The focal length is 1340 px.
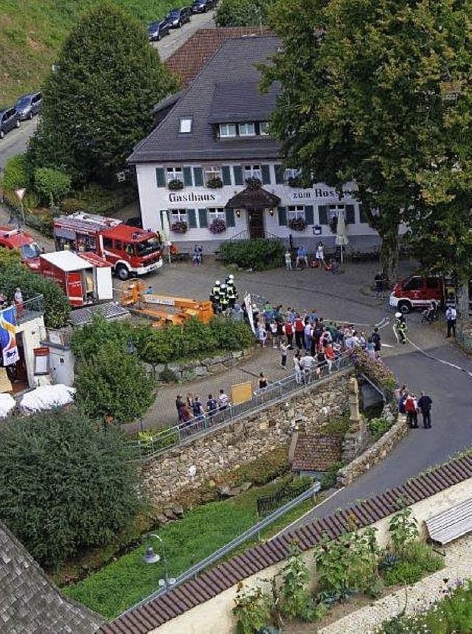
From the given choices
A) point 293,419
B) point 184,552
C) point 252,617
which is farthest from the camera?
point 293,419

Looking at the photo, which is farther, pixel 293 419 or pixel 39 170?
pixel 39 170

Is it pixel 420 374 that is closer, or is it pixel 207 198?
pixel 420 374

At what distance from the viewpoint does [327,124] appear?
165 ft

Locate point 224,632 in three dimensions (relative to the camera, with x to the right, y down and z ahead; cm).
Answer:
(-23, 630, 2680)

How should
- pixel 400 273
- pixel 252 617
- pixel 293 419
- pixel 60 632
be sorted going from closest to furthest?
pixel 60 632 < pixel 252 617 < pixel 293 419 < pixel 400 273

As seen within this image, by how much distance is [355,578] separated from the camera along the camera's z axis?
1115 inches

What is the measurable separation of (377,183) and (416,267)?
7518 millimetres

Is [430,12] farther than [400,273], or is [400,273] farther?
[400,273]

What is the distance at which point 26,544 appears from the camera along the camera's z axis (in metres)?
38.4

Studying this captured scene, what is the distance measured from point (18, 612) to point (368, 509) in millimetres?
10141

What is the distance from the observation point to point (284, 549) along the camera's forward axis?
27.9 m

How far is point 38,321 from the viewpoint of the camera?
48.3m

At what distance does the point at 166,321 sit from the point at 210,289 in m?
5.80

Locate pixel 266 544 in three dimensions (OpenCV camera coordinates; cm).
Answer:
(64, 475, 2808)

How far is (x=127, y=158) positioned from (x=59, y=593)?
1568 inches

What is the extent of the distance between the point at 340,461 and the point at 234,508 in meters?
3.60

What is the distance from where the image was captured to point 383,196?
48.1 m

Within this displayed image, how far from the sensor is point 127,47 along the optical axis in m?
65.4

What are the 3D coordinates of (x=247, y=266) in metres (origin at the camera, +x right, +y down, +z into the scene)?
(0.49, -2.17, 57.81)

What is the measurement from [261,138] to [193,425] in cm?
2061

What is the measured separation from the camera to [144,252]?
5688 cm

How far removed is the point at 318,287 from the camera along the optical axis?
180 feet
